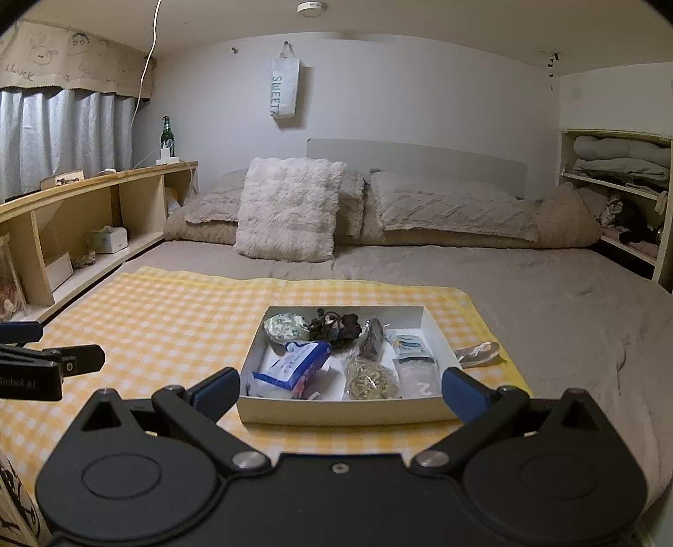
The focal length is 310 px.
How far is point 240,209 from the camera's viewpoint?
1051 mm

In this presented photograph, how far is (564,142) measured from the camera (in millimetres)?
1287

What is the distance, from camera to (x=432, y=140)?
1350 millimetres

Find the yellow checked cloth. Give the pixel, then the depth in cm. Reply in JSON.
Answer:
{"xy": [177, 320], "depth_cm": 62.9}

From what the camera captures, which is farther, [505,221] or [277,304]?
[505,221]

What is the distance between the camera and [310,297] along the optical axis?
2.490ft

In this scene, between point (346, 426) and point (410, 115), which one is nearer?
point (346, 426)

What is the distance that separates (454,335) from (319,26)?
1.410m

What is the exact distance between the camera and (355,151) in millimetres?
1374

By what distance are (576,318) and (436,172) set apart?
102.0 cm

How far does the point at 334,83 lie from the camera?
1230mm

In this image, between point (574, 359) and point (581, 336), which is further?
point (581, 336)

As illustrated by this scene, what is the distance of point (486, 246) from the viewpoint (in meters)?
1.163

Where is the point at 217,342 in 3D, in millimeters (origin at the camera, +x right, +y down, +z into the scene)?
(-247, 100, 574)

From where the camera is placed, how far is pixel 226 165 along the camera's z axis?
138.2cm

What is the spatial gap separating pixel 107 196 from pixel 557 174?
226.6 cm

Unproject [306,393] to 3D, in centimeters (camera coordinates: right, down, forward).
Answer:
(-5.4, 14.7, 43.4)

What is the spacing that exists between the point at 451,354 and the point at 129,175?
3.562 ft
